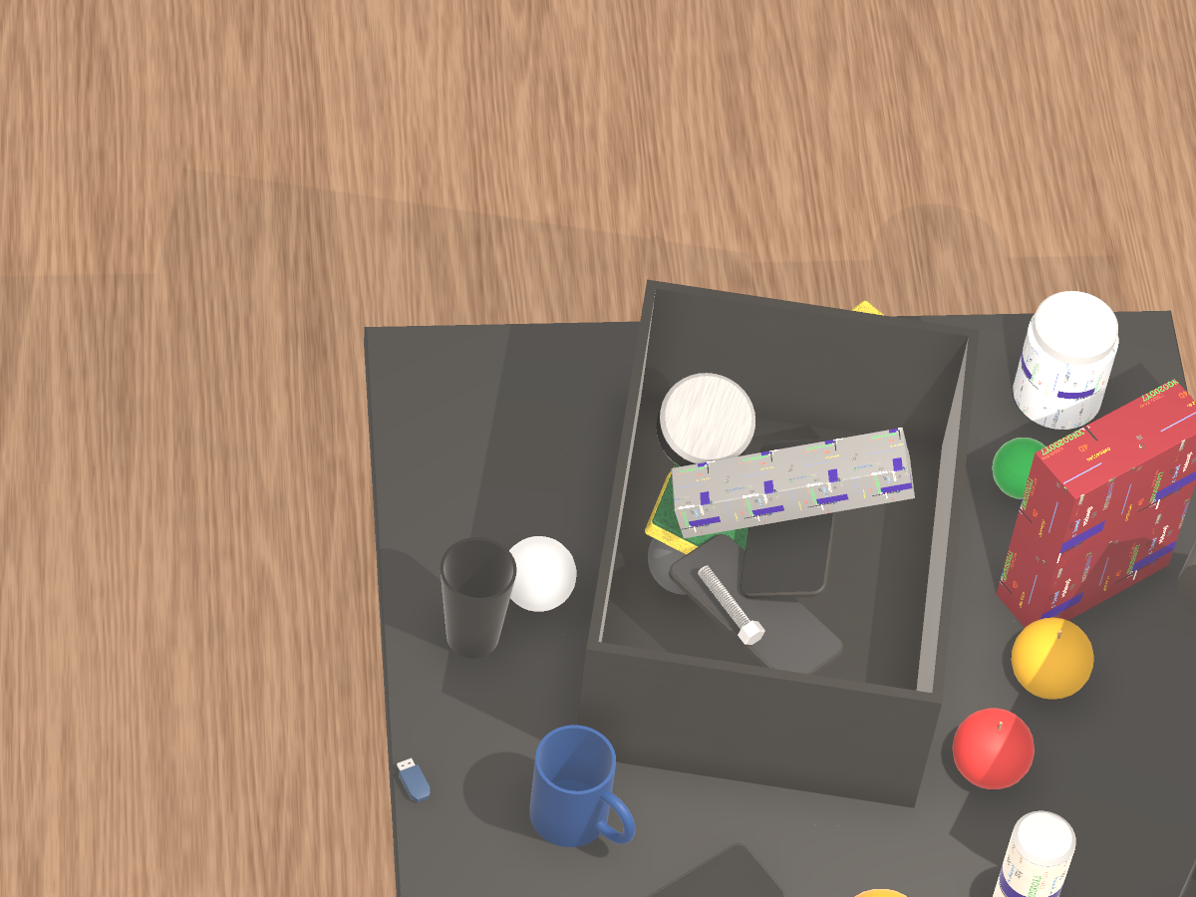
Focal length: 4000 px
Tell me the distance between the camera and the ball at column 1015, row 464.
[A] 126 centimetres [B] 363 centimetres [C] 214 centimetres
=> [B]
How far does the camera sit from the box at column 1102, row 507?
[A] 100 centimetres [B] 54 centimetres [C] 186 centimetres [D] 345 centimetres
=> [D]
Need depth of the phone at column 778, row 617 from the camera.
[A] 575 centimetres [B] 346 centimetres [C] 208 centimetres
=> [B]
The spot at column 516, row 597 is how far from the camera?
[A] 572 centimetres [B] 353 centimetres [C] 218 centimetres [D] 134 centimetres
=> [B]
